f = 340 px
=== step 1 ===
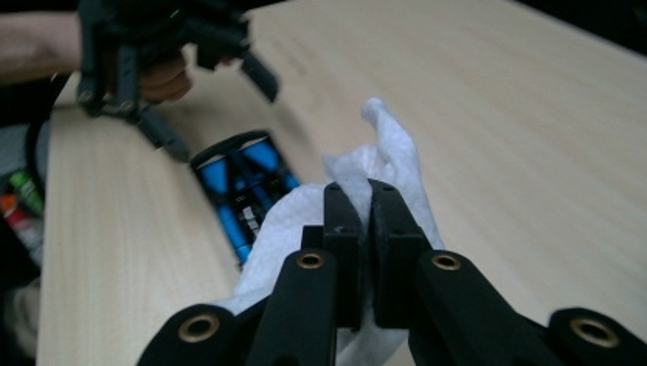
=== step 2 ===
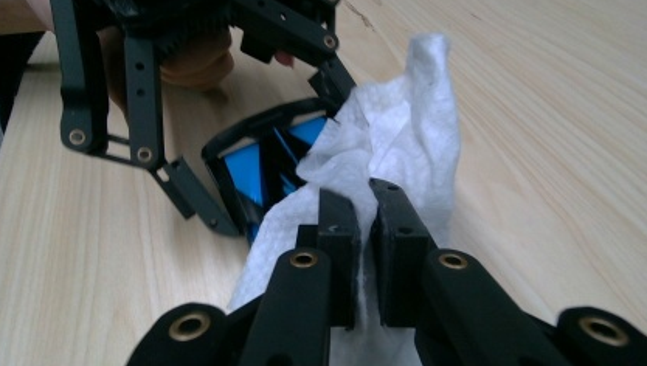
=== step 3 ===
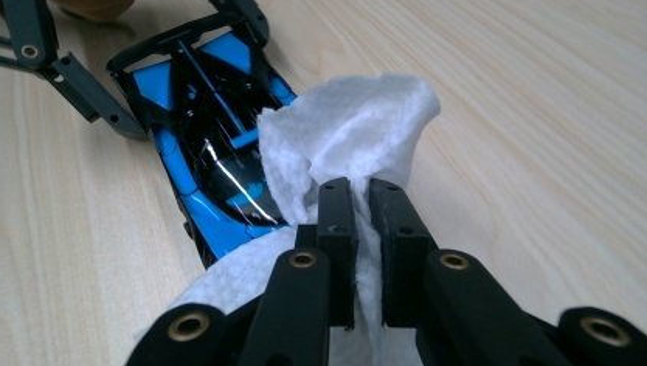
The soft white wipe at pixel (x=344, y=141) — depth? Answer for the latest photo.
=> Approx. 108 mm
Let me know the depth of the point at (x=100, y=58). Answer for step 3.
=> Approx. 208 mm
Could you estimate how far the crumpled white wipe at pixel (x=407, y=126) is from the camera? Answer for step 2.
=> Approx. 114 mm
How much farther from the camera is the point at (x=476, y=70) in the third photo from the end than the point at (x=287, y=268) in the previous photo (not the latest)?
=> 302 mm
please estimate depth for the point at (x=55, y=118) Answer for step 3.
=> Approx. 180 mm
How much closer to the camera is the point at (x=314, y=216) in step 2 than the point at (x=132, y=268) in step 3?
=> 36 mm
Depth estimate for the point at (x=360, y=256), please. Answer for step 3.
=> Approx. 84 mm
